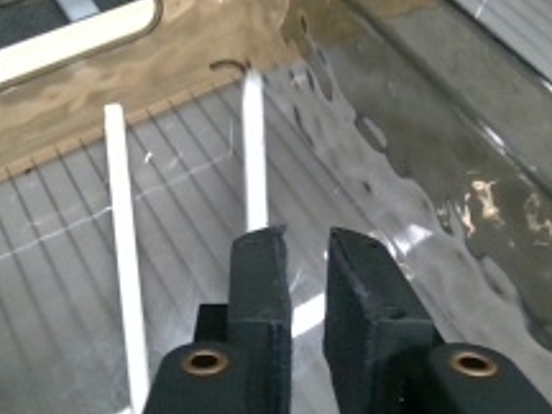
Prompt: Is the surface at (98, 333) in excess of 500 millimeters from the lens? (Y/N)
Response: N

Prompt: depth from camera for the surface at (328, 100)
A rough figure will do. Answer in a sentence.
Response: The surface at (328, 100) is at a depth of 207 millimeters.

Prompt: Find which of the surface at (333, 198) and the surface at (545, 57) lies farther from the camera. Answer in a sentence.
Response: Of the surface at (333, 198) and the surface at (545, 57), the one farther from the camera is the surface at (545, 57).

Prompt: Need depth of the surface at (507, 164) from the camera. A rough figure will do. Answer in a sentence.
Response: The depth of the surface at (507, 164) is 144 millimeters.

